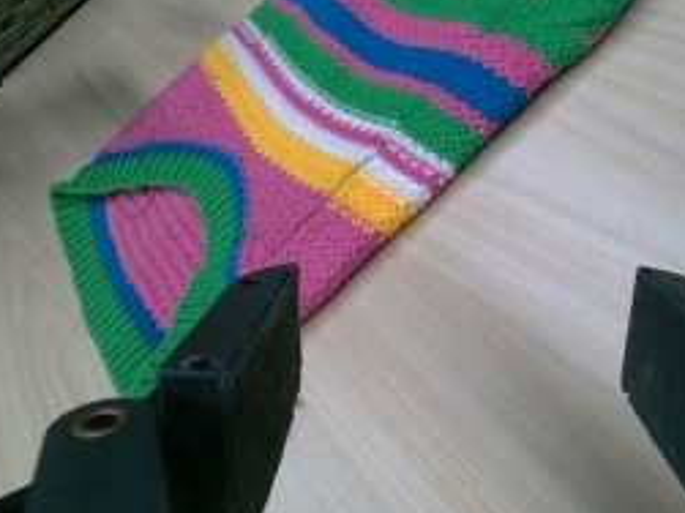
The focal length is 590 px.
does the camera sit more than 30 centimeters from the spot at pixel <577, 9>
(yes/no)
no

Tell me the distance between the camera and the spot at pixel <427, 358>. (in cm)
16.4

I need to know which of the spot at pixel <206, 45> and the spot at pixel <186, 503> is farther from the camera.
spot at pixel <206, 45>

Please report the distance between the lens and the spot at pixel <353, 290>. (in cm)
18.9

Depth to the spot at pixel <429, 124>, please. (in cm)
19.3

